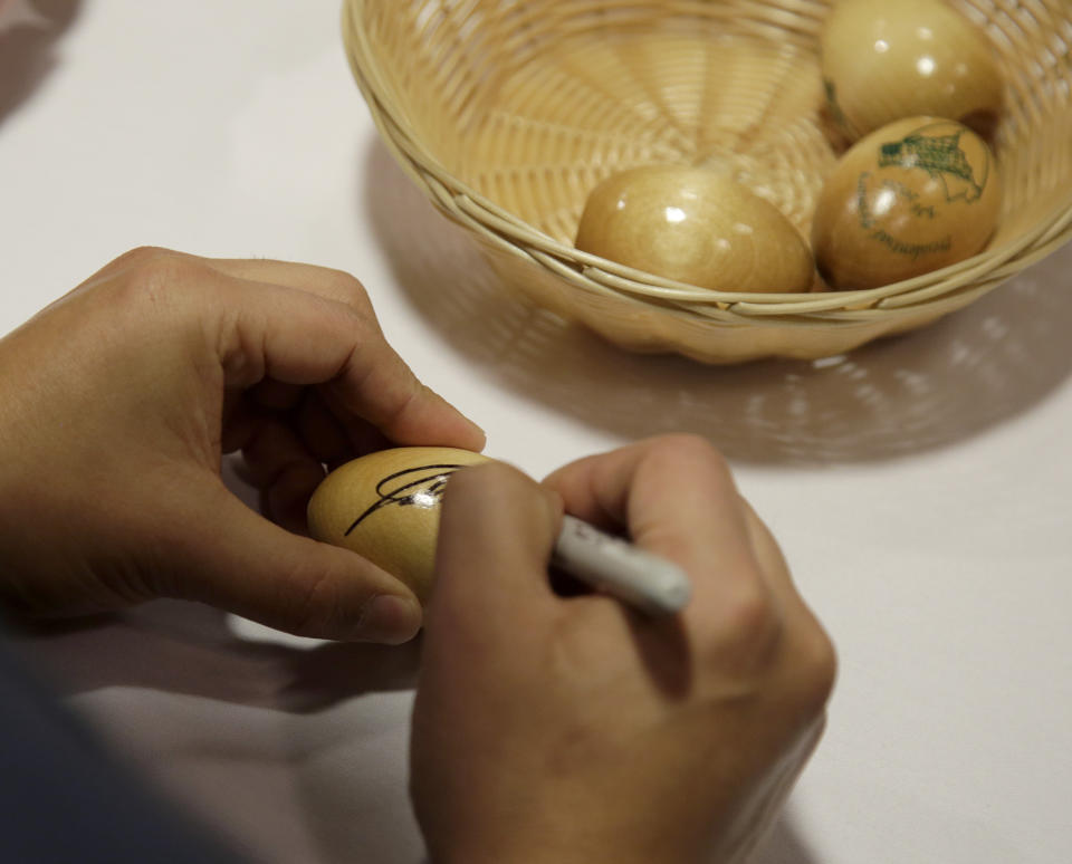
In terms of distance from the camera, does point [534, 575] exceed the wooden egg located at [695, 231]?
no
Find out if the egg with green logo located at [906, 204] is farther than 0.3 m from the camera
yes
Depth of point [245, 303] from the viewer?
0.36 m
